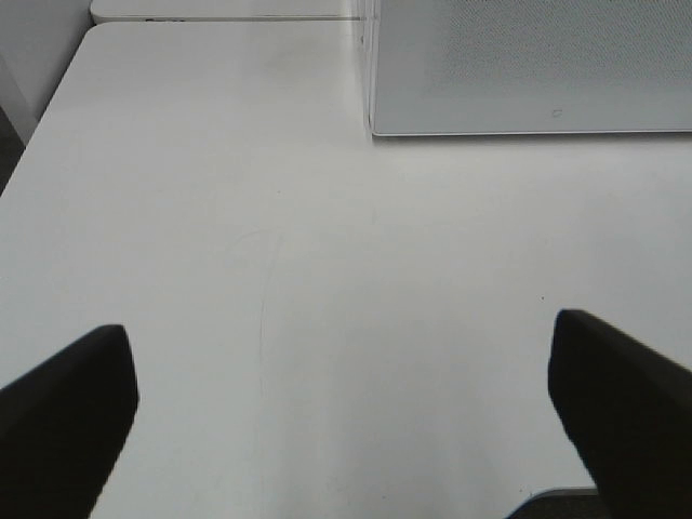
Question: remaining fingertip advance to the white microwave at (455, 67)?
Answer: 396mm along the approach axis.

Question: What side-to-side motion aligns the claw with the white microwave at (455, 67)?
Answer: About 105mm right.

